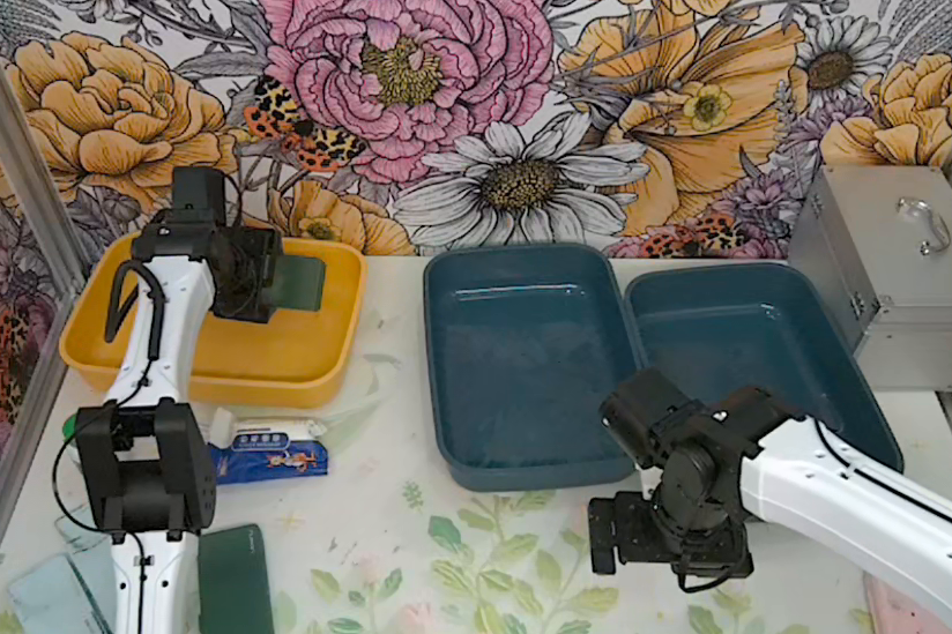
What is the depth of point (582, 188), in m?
1.182
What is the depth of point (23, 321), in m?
1.144
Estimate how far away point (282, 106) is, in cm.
108.1
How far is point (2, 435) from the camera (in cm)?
109.0
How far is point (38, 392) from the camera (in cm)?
116.0
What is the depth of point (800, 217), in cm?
121.1
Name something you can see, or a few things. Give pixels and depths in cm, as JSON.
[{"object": "silver metal case", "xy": [891, 252], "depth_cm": 104.7}, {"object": "small teal plastic tray", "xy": [489, 306], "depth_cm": 117.6}]
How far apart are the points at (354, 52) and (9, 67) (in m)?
0.408
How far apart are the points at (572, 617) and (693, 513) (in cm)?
28.2
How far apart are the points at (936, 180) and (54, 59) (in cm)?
110.4
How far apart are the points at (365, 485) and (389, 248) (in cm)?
38.9
